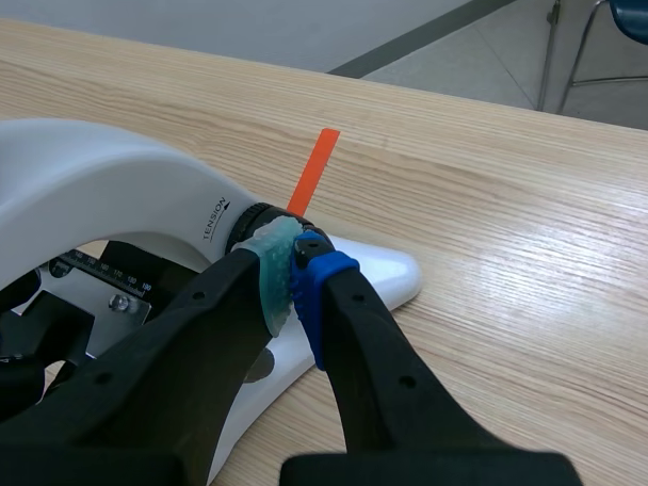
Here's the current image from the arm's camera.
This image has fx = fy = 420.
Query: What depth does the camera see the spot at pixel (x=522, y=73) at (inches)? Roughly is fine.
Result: Around 52 inches
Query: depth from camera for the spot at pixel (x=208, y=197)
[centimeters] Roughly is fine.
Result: Around 22 centimeters
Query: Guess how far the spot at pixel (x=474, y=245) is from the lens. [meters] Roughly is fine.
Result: Around 0.36 meters
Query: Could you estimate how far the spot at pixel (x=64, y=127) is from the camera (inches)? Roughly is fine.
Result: Around 7 inches
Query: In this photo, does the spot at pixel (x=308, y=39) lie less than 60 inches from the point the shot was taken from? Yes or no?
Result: Yes
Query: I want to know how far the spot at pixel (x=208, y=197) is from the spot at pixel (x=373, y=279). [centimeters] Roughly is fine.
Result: Around 15 centimeters
